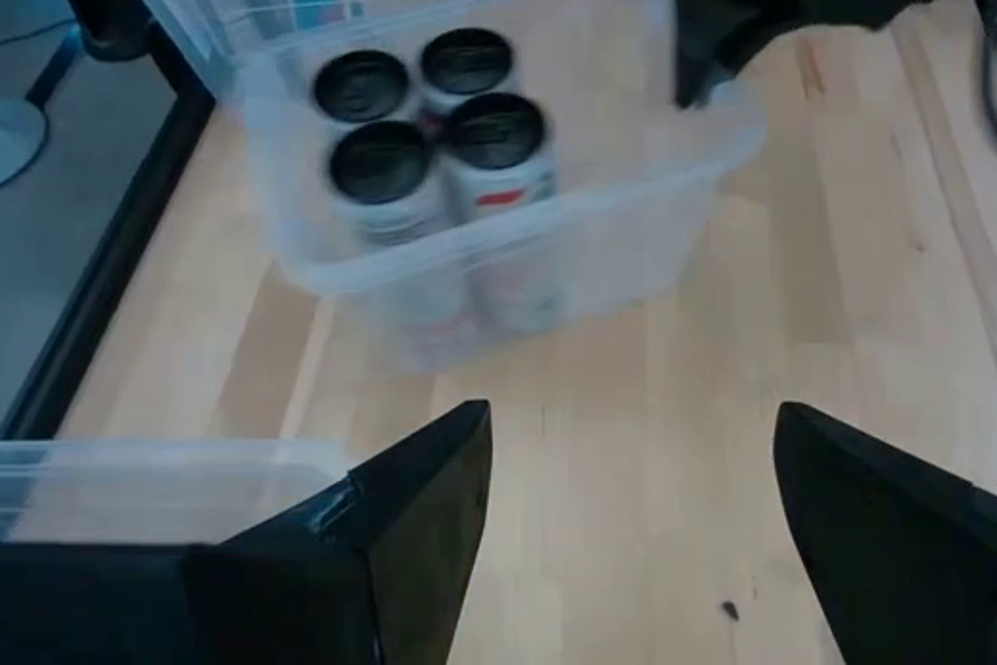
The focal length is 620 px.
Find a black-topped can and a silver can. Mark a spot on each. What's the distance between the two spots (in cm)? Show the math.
Black-topped can: at (367, 92), depth ≈ 31.6 cm
Silver can: at (499, 137), depth ≈ 30.7 cm
Offset across the image ≈ 7.3 cm
Depth offset = 31.6 - 30.7 = 0.9 cm
Total distance = √(offset across the image² + depth offset²) = √(7.3² + 0.9²) = 7.4 cm
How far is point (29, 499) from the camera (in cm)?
37.6
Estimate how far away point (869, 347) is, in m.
0.427
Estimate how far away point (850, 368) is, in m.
0.418
